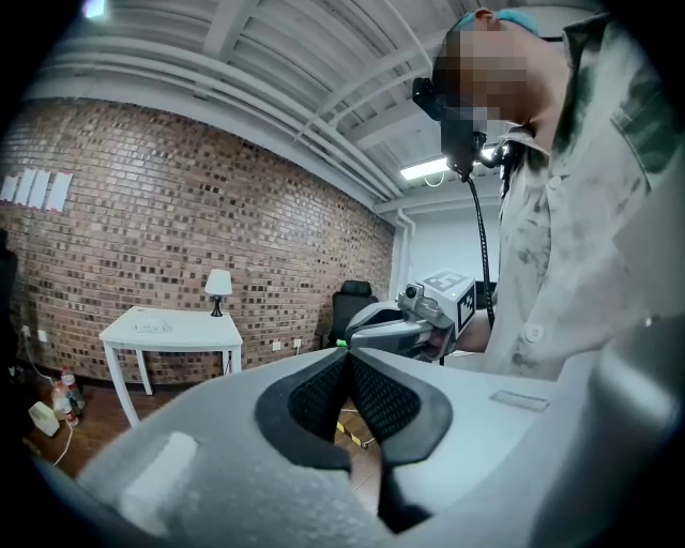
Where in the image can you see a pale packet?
(151,324)

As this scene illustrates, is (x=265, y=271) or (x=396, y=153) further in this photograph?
(x=396, y=153)

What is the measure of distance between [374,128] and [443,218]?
6.128 ft

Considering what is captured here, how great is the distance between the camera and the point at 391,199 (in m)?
2.437

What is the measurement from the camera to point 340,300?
68.70 inches

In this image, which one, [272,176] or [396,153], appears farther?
[396,153]

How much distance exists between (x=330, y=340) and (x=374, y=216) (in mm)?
2030

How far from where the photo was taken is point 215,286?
99.3 centimetres

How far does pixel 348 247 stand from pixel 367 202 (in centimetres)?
87.1

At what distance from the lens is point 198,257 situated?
1.005 meters

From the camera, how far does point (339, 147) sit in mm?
1526

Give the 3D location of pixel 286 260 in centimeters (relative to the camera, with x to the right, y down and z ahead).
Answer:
(-59.1, -10.8, 157.0)

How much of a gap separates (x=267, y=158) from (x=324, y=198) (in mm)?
788

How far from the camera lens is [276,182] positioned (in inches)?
55.89

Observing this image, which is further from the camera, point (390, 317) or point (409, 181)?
point (409, 181)

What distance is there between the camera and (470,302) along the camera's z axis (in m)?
0.187

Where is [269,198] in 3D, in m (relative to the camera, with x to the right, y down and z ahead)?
(-0.725, -0.698, 1.389)

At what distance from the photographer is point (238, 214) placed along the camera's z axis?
120.4cm
